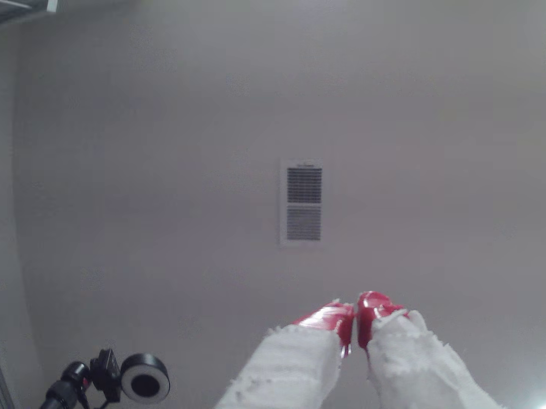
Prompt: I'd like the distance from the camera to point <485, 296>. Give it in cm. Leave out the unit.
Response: 140.2

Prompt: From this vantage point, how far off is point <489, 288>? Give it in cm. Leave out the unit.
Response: 139.8

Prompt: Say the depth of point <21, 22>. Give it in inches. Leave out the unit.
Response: 47.6

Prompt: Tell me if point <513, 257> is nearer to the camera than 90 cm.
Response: No.

